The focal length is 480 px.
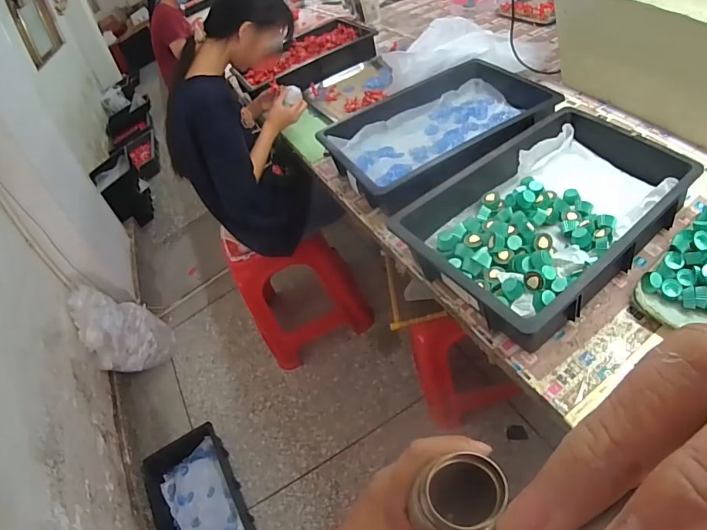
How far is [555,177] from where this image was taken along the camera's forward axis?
80.1 cm

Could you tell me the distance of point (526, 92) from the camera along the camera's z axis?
1.052 meters

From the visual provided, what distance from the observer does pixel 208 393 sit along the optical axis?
1.754 m

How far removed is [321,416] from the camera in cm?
155.0

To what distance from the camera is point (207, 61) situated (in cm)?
107.3

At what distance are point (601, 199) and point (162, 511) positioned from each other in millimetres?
1602

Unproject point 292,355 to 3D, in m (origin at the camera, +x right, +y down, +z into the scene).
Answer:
(-0.227, 0.323, 1.686)

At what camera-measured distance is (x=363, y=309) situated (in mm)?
1693

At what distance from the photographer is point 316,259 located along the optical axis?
1.485 m

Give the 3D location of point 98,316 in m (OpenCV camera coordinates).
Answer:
(-1.018, 0.199, 1.678)

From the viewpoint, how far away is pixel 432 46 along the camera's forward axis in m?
1.039

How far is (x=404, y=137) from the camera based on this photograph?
3.538 ft

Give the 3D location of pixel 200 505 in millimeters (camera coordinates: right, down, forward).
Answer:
(-531, 767, 1353)

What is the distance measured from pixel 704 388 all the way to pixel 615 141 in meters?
0.844
